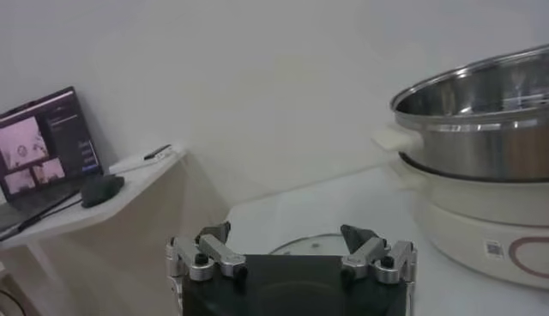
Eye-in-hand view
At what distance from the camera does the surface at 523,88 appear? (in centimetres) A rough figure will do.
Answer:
42
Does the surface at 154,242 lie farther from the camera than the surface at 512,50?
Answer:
Yes.
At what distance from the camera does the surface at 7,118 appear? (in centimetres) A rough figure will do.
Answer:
80
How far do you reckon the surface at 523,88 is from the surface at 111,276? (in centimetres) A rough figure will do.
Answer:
120
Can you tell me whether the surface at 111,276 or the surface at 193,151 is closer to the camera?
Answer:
surface at 193,151
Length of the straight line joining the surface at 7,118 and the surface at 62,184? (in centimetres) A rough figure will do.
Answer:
24
